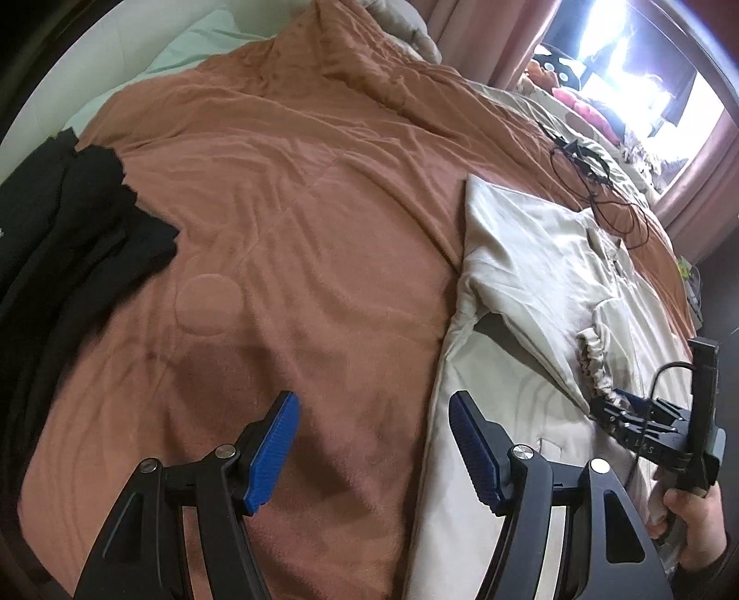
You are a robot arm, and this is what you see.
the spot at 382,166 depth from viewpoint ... 0.330 meters
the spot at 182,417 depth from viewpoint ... 0.134 meters
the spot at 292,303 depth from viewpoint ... 0.193 meters
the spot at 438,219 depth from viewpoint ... 0.298 meters
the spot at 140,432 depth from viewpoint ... 0.120 meters
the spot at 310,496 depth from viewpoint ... 0.131 meters
